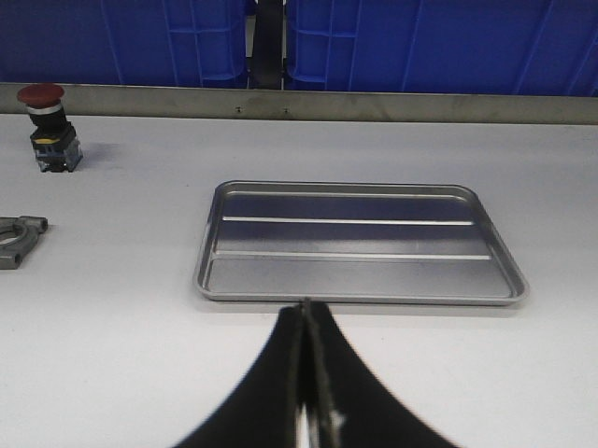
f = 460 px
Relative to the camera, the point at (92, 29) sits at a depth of 50.4 centimetres.
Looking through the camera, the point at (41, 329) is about 29.7 centimetres away.
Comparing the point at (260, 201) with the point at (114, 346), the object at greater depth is the point at (260, 201).
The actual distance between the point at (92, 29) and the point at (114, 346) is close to 37.2 centimetres.
